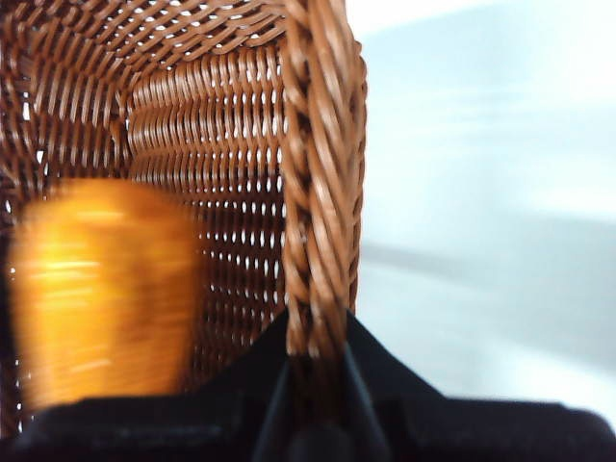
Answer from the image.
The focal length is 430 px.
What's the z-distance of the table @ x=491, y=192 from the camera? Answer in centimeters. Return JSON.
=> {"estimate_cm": 24.6}
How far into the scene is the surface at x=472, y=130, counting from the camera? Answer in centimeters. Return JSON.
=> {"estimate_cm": 25.9}
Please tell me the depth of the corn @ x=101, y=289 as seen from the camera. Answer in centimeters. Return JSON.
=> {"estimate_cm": 14.8}
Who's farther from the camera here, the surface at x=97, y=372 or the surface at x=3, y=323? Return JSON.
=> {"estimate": "surface at x=3, y=323"}
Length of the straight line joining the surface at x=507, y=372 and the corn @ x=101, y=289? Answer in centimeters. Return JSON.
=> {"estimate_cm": 19.4}
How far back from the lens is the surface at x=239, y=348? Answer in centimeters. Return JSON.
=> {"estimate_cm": 19.6}
